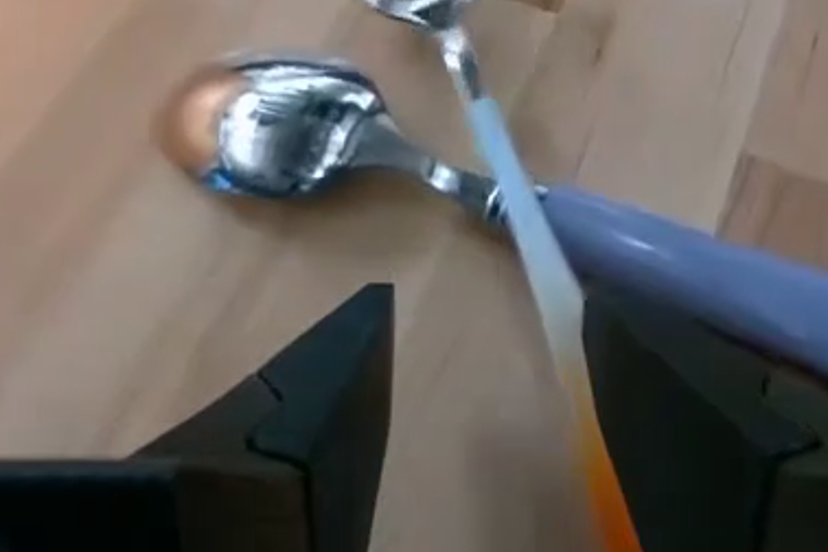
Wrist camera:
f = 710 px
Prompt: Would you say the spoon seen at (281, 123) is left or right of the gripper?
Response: left

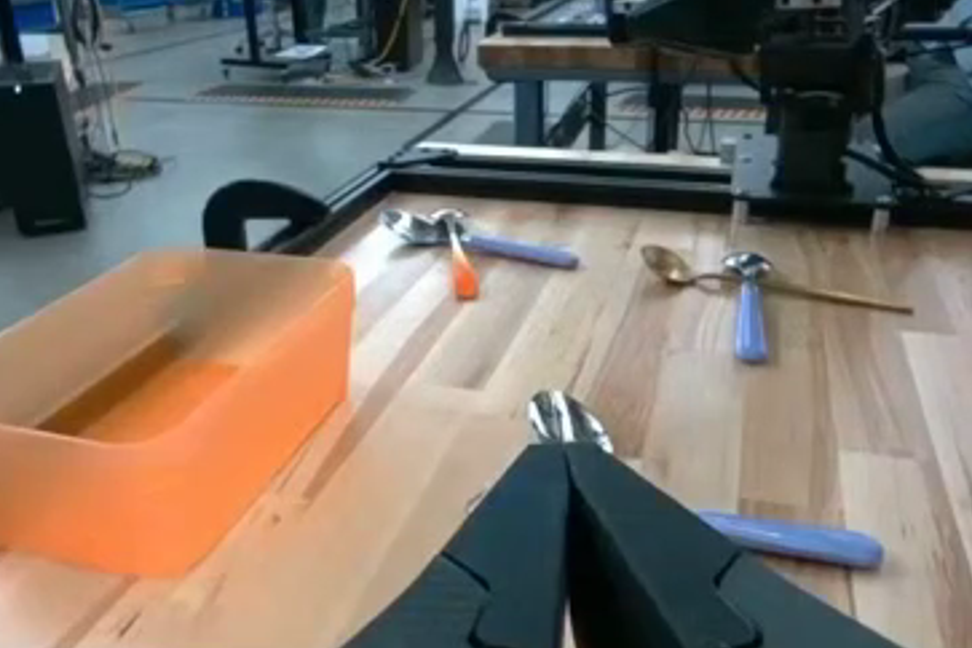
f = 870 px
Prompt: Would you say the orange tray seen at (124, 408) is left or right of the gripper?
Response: left

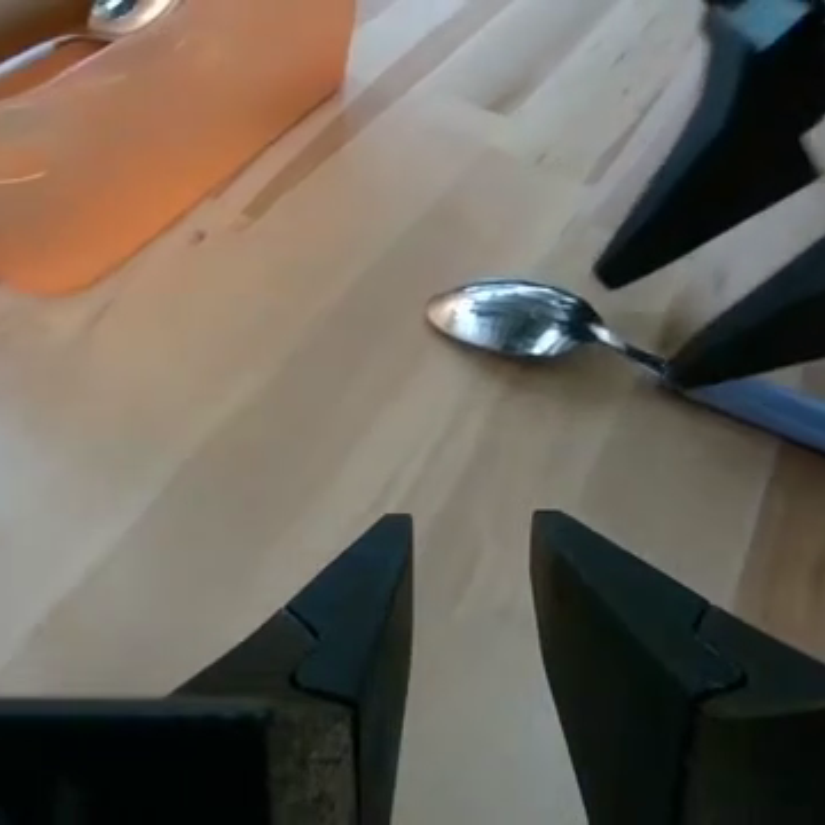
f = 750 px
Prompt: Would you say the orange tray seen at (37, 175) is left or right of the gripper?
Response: left

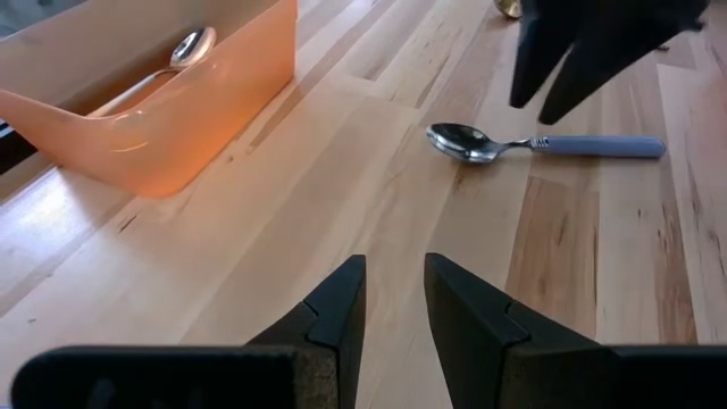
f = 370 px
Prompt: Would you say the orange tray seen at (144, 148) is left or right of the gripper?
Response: left

